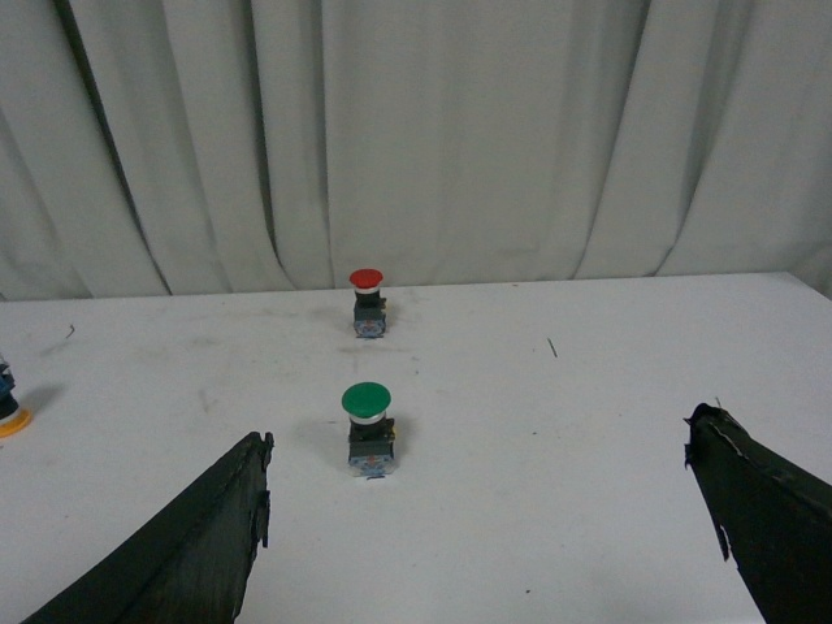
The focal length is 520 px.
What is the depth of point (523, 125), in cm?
58.6
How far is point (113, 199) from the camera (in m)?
0.624
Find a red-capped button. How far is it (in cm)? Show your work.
Location: (365, 278)
Endpoints: (350, 278), (382, 278)
Size in the image = 382 - 350 = 32 px
Real size ≈ 3.7 cm
Depth = focal length * real size / size in the image = 520 * 3.7 / 32 = 60.1 cm
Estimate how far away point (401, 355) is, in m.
0.579
